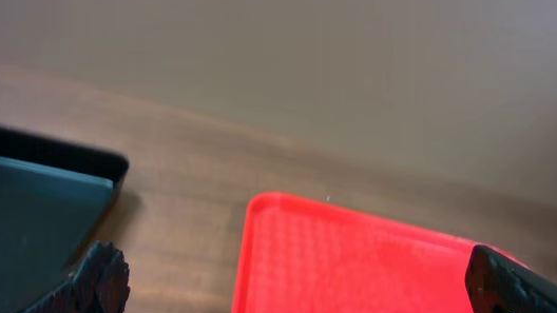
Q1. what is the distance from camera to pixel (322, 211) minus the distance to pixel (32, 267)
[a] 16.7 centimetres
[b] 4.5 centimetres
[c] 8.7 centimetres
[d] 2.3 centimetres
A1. a

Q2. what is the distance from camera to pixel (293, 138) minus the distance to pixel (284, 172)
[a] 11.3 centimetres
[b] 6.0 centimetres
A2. a

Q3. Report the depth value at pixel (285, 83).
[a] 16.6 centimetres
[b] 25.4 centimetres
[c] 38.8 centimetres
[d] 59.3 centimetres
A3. d

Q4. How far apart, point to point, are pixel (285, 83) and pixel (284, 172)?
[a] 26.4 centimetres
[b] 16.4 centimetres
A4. b

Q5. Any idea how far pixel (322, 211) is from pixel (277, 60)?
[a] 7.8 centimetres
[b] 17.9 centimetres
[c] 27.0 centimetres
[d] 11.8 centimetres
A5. c

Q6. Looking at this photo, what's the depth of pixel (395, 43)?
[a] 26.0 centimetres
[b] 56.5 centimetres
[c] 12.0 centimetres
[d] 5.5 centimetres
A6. b

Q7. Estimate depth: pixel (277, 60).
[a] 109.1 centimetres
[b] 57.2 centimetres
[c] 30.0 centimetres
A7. b

